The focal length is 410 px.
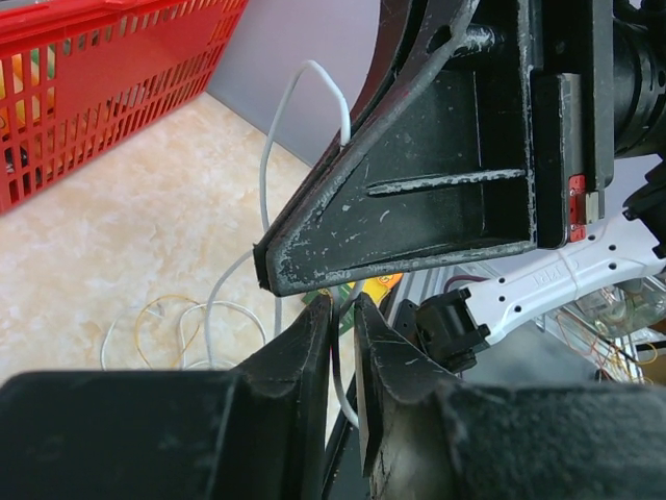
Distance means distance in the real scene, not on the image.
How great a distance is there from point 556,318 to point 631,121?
787 millimetres

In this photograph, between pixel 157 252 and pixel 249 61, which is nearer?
pixel 157 252

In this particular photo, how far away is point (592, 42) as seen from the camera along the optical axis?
0.369ft

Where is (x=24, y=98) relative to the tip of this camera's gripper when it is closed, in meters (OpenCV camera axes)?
(-0.254, -0.142, 0.175)

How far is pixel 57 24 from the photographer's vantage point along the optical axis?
0.283 metres

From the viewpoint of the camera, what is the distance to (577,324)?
2.809ft

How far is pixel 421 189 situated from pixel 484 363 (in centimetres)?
61.2

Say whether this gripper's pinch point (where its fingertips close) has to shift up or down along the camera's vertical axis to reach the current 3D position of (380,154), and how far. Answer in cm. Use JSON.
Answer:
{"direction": "up", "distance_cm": 4.5}

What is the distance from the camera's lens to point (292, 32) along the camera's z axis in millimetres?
643

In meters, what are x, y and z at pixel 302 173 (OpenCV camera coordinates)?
(-0.062, -0.132, 0.694)

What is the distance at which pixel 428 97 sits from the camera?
0.382 ft

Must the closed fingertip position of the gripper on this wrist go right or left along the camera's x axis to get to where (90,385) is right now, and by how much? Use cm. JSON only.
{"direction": "left", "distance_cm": 2.2}

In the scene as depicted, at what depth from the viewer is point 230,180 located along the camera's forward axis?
0.604 m

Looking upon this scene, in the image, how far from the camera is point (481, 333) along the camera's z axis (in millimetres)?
440

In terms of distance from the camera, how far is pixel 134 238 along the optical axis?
47.9 cm

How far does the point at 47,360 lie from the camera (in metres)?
0.370

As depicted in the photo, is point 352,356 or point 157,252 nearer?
point 157,252

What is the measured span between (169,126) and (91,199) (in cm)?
18.1

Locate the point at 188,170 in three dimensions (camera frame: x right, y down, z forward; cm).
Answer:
(-21.2, -11.4, 57.5)

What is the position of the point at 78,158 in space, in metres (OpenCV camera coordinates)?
(-0.301, -0.106, 0.465)

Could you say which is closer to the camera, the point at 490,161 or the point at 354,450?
the point at 490,161

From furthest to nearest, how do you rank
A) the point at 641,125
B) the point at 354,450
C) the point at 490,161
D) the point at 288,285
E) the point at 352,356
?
the point at 352,356 > the point at 354,450 > the point at 641,125 > the point at 490,161 > the point at 288,285

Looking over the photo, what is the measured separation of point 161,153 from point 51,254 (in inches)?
8.23

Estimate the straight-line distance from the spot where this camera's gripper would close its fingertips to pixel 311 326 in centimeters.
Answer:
4.3

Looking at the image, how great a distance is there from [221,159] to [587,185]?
57.1cm

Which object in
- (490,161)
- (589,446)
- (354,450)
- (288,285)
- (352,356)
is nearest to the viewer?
(589,446)

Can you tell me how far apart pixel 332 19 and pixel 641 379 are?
92.9 cm
